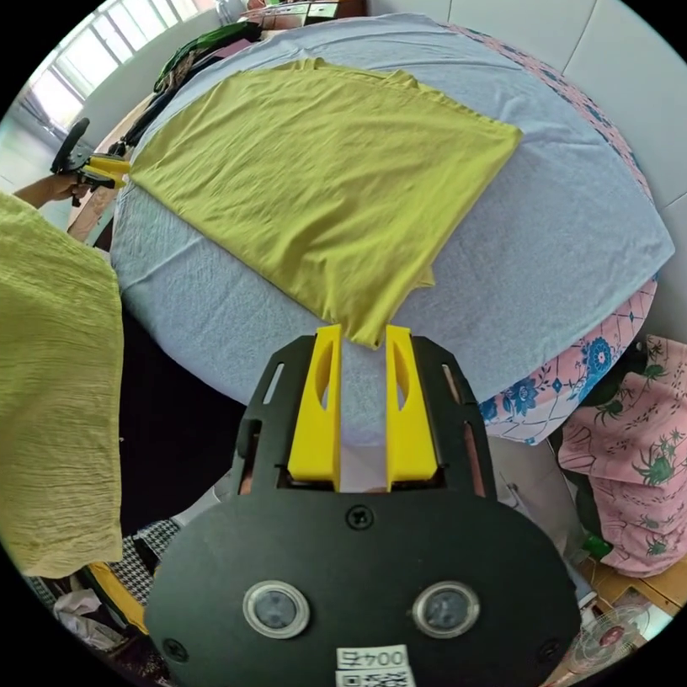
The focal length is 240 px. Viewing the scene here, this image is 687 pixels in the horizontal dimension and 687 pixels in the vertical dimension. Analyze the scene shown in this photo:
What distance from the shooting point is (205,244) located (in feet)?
0.941

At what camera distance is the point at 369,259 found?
0.787ft

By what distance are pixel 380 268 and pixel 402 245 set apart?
1.37 inches

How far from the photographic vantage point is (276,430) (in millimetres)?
72

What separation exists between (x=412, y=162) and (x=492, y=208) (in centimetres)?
12.3

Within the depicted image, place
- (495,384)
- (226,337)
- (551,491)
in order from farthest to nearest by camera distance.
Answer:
1. (551,491)
2. (226,337)
3. (495,384)

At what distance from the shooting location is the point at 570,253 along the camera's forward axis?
21.7 centimetres

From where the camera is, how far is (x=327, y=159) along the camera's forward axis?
26.5 centimetres

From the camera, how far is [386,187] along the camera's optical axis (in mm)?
249

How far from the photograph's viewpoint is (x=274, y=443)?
6.9 cm

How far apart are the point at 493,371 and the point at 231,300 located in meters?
0.321

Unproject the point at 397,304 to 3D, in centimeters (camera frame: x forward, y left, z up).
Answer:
(22.1, -5.2, 3.8)

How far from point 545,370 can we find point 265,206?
0.417 meters

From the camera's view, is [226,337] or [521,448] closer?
[226,337]

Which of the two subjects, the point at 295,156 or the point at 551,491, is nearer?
the point at 295,156

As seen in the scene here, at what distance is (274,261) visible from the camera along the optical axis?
10.25 inches

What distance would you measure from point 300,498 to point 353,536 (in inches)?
0.61

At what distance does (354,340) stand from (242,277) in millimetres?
161

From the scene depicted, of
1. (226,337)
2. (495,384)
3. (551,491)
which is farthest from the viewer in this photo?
(551,491)

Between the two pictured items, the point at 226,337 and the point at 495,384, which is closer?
the point at 495,384

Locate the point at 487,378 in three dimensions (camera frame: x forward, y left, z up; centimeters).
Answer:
(22.8, -15.9, -3.9)

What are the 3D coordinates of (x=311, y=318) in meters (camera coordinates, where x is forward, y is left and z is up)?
(0.256, 0.035, 0.027)

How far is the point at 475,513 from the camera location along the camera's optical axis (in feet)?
0.138
